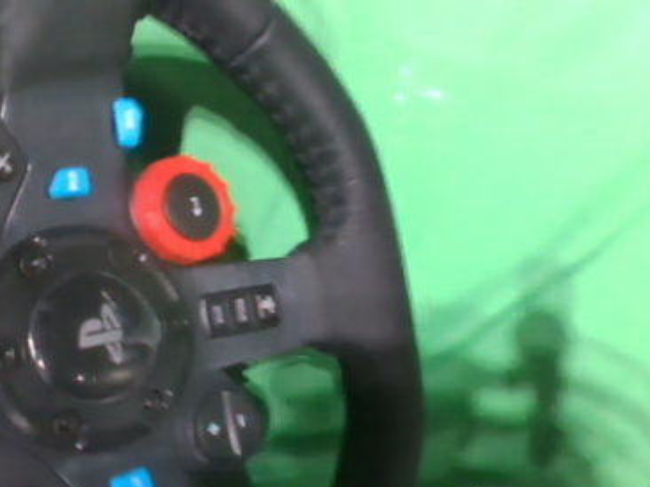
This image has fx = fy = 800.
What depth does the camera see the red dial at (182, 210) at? In this image, the depth of the red dial at (182, 210) is roughly 26 cm.
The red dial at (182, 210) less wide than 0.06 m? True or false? True.
